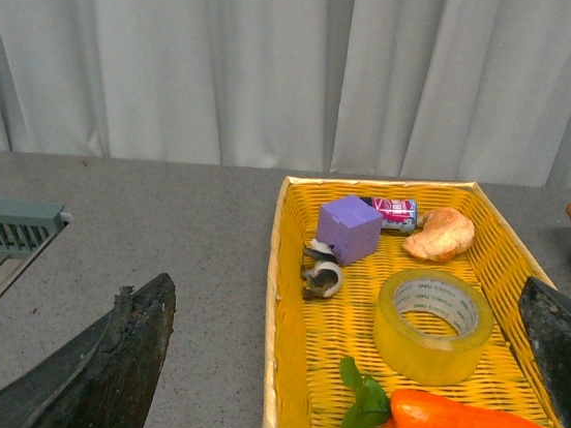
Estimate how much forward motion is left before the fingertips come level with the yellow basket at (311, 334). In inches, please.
9.1in.
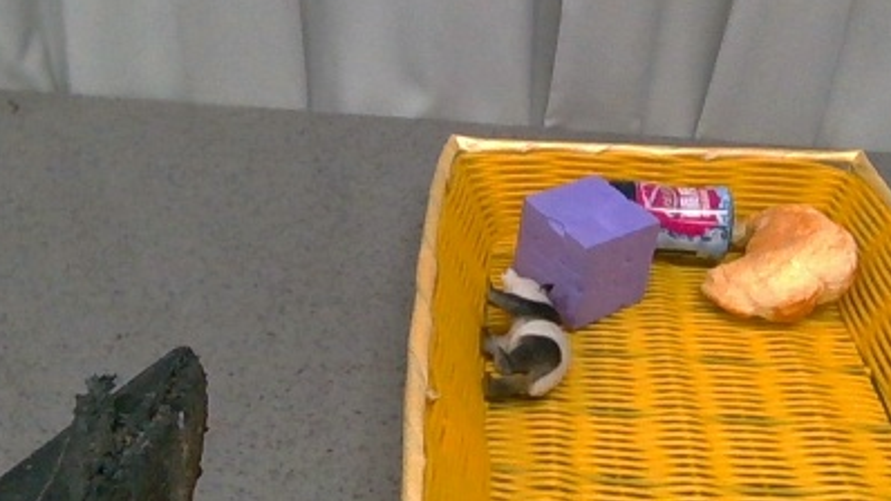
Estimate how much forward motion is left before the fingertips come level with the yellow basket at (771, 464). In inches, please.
9.8in.
